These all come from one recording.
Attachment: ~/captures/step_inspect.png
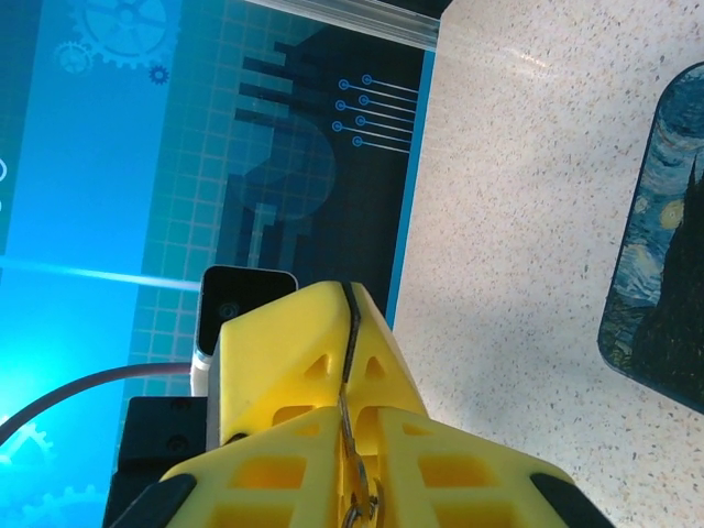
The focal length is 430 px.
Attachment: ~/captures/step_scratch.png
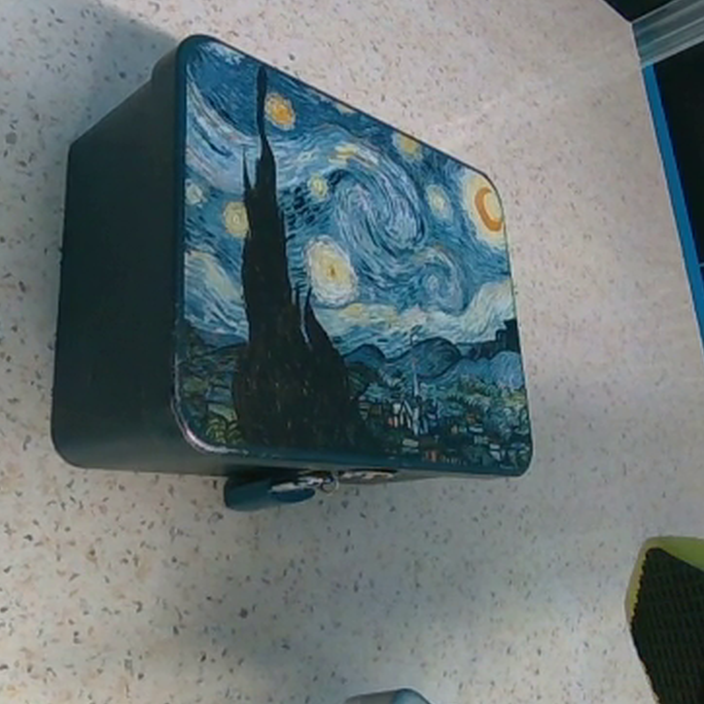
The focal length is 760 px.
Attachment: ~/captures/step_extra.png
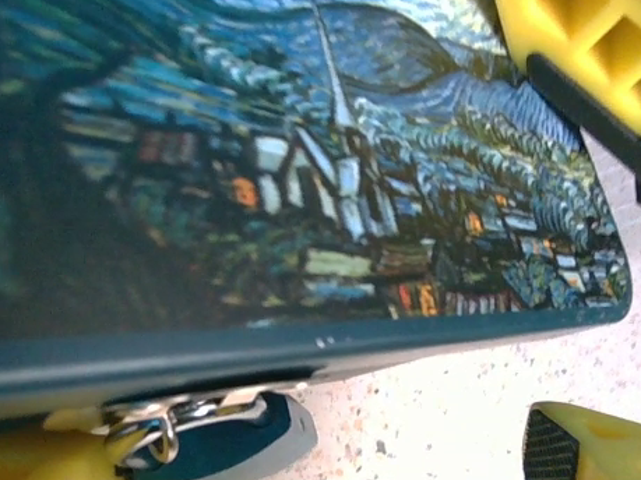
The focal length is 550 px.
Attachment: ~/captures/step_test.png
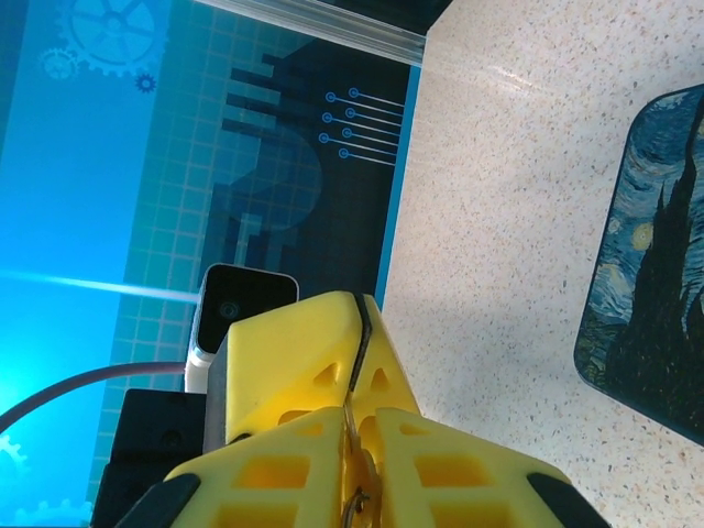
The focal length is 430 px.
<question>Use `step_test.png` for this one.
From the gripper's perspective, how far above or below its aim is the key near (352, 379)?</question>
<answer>Up by 0.006 m</answer>
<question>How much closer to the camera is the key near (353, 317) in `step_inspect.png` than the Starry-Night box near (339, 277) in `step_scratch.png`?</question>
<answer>0.151 m</answer>
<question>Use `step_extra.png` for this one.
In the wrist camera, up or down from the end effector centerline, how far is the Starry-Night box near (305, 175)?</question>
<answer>Up by 0.052 m</answer>
